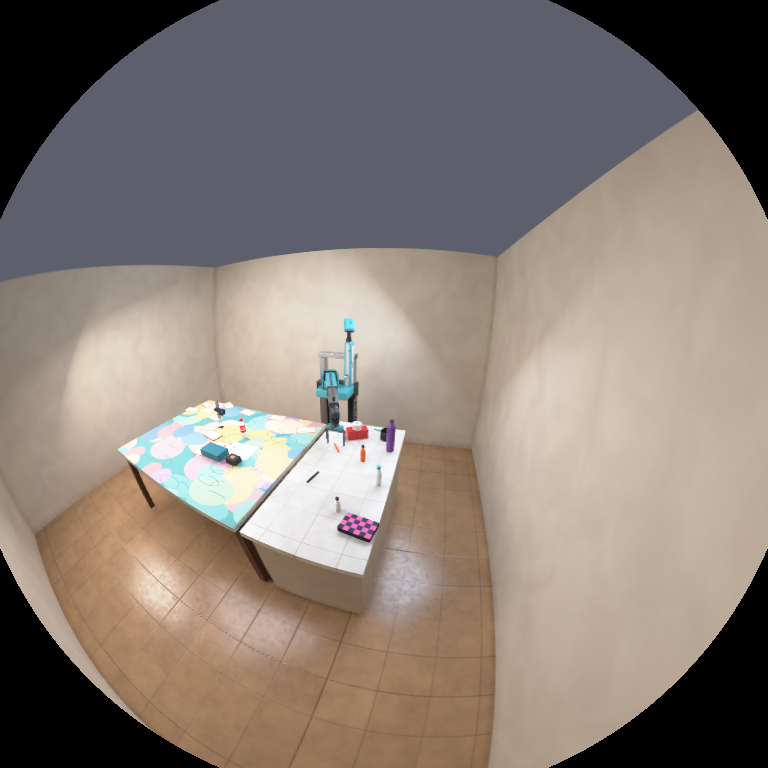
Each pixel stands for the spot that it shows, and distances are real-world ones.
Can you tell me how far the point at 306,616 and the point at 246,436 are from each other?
1550 millimetres

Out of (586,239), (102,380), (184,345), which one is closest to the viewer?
(586,239)

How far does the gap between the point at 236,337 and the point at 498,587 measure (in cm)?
460.5

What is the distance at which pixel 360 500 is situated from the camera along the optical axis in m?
1.42

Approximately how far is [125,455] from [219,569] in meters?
1.29

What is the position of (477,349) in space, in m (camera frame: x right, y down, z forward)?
(1.165, -0.430, 2.970)

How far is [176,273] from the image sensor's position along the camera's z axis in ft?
8.52

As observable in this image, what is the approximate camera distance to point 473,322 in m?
2.88

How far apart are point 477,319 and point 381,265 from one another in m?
1.36

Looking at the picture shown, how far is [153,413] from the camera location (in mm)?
2542

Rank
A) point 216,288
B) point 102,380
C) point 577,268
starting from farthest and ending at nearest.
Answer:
1. point 216,288
2. point 102,380
3. point 577,268

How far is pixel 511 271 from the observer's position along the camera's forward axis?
2.07 m

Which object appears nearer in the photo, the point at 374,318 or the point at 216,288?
the point at 374,318

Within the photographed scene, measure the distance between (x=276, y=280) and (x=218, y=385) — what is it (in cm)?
225.1

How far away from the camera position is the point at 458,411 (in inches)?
128.08

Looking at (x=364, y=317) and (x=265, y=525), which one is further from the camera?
(x=364, y=317)

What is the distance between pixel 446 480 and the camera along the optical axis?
270.7 cm

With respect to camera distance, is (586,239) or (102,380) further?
(102,380)

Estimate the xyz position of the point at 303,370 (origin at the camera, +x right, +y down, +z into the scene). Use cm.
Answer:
(-117.2, -19.7, 353.6)

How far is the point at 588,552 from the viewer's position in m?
0.58

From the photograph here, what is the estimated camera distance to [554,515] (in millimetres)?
933

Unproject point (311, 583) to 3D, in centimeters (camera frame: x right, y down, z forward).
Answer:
(-44.0, 121.2, 114.8)

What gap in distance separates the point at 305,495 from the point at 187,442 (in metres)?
1.32
